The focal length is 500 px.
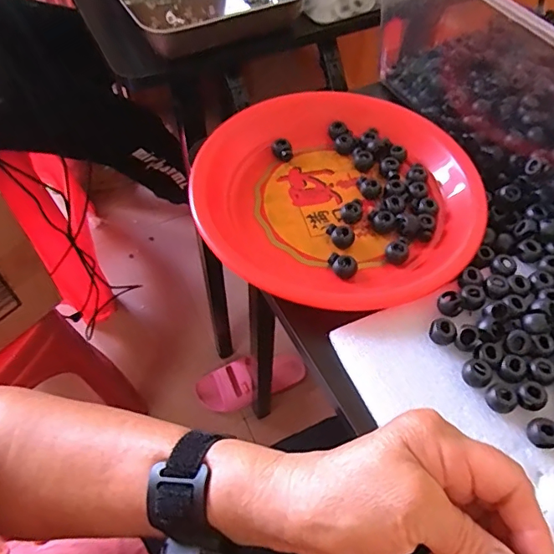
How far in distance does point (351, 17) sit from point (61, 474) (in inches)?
22.13

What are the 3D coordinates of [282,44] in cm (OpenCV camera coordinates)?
(0.6, -27.4, 58.5)

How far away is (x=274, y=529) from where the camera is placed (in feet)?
0.80

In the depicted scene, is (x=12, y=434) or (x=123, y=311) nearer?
(x=12, y=434)

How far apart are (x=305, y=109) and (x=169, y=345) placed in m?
0.84

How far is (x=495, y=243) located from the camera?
1.270ft

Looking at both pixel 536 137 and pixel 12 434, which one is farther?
pixel 536 137

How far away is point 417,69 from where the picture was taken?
1.592 feet

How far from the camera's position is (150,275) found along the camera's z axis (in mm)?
1285

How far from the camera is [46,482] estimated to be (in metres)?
0.29

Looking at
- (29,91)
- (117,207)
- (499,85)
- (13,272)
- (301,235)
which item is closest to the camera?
(301,235)

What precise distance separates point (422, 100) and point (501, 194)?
131 mm

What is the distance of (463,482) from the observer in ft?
0.78

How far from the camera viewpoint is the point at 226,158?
1.414 ft

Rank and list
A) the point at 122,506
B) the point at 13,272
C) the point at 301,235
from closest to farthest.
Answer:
the point at 122,506 → the point at 301,235 → the point at 13,272

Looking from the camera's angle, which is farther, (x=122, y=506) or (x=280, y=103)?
(x=280, y=103)

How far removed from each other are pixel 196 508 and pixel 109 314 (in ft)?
3.21

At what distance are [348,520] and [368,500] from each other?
1.3 cm

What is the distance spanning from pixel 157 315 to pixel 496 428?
3.242 feet

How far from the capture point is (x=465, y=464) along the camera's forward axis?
23.4 cm

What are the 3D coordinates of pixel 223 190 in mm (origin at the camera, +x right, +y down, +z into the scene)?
(-44, -71, 407)

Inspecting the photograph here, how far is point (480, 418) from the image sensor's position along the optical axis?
31.1 cm

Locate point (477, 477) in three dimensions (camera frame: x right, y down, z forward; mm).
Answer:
(94, 94, 236)
